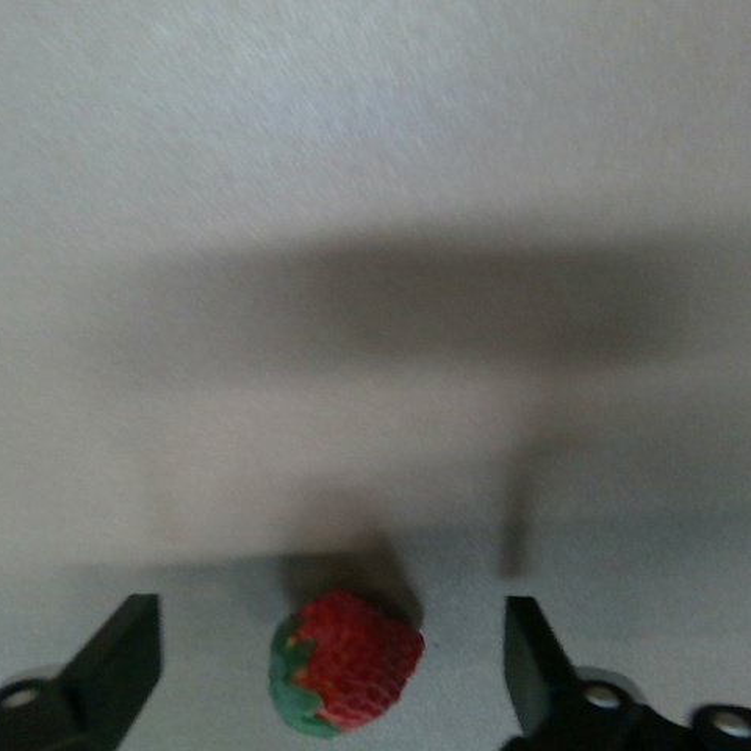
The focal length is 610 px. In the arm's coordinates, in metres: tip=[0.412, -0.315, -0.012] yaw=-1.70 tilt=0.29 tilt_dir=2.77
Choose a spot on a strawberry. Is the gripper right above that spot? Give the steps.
Strawberry: at (343, 657)
Where the gripper would land: (333, 611)
Gap right in the picture: about 0.007 m
Gap up in the picture: about 0.011 m, after correcting for the viewing angle (in raw pixels, the point is below the landing spot)
Picture right, in the arm's axes = (cos(yaw), sin(yaw)) = (cos(-1.70), sin(-1.70)) = (-0.129, -0.992)
Picture up, in the arm's axes = (-sin(yaw), cos(yaw)) = (0.992, -0.129)
Move = gap right * picture right + gap up * picture up = 0.007 * (-0.129, -0.992) + 0.011 * (0.992, -0.129) = (0.010, -0.008) m
Goal = tip + move = (0.412, -0.315) + (0.010, -0.008) = (0.422, -0.323) m
Length of the move = sqrt(0.010^2 + (-0.008)^2) = 0.013 m
Lined up (within 0.02 m)? 0.013 < 0.02, so yes
